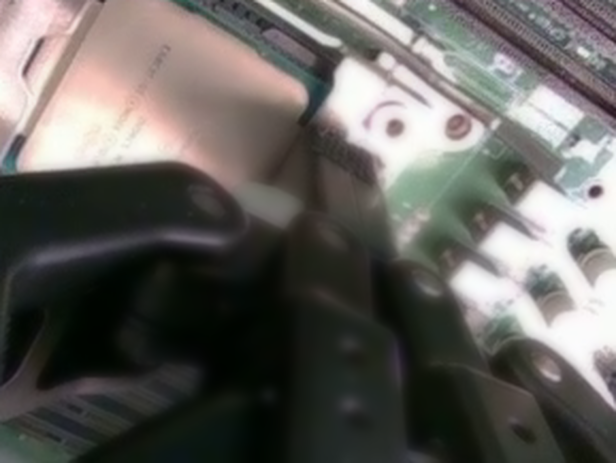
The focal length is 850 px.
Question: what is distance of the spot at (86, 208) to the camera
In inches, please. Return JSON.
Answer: {"estimate_in": 3.9}

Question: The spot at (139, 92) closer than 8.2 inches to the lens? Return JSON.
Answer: {"estimate": true}

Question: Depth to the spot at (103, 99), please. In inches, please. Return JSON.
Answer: {"estimate_in": 5.7}

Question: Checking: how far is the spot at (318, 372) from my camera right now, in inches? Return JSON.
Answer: {"estimate_in": 3.5}

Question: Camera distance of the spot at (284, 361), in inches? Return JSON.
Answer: {"estimate_in": 3.6}

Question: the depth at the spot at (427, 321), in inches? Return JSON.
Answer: {"estimate_in": 4.6}

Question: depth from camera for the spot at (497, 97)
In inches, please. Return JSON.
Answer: {"estimate_in": 6.2}

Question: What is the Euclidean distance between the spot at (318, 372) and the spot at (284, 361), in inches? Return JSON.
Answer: {"estimate_in": 0.2}

